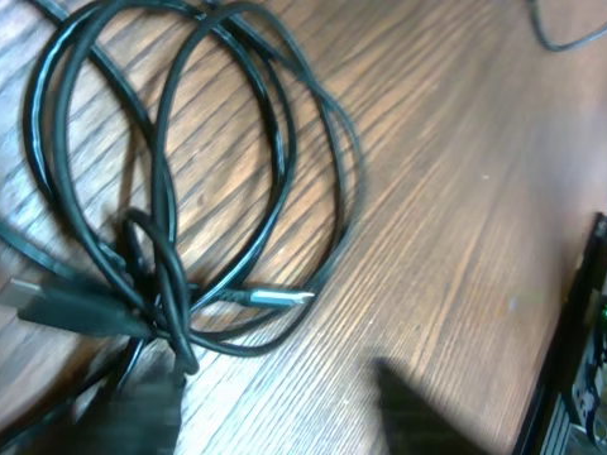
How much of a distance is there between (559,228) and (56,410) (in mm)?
455

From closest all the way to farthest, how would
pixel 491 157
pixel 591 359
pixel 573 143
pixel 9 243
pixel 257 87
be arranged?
pixel 9 243 → pixel 257 87 → pixel 491 157 → pixel 591 359 → pixel 573 143

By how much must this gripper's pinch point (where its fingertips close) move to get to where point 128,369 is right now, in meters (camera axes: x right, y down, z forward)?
(-0.051, 0.013, 0.037)

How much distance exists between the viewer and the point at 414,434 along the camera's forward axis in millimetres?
69

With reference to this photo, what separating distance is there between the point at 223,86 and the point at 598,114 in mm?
524

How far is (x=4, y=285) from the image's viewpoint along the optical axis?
0.109 m

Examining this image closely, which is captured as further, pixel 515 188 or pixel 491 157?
pixel 515 188

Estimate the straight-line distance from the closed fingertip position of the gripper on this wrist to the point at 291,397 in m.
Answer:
0.101

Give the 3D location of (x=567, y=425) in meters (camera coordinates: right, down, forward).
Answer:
(0.248, 0.187, 0.399)

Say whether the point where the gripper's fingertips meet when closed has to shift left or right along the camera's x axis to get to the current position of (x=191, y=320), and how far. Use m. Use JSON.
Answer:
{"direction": "left", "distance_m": 0.035}

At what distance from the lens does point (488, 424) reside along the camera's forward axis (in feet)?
1.097

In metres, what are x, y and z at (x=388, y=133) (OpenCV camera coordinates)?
(0.046, -0.051, 0.226)

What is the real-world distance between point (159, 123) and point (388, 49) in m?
0.142

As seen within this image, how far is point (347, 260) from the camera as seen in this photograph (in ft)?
0.682

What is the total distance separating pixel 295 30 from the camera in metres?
0.177

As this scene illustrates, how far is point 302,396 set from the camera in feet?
0.627

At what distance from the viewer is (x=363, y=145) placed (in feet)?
0.696

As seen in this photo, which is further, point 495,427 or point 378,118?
point 495,427

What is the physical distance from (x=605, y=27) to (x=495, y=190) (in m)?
0.349

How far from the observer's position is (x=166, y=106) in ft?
0.448

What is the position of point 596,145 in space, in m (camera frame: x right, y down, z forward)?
(0.345, -0.097, 0.503)

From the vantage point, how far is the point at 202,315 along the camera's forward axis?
153 millimetres

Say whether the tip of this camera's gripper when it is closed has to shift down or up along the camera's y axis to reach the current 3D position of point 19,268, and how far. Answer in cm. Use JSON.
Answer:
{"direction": "up", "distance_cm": 2.2}

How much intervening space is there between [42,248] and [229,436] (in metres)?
0.103

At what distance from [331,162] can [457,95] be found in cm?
12.9

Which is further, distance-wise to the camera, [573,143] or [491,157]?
[573,143]

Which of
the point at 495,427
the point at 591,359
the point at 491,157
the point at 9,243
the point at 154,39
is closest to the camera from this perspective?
the point at 9,243
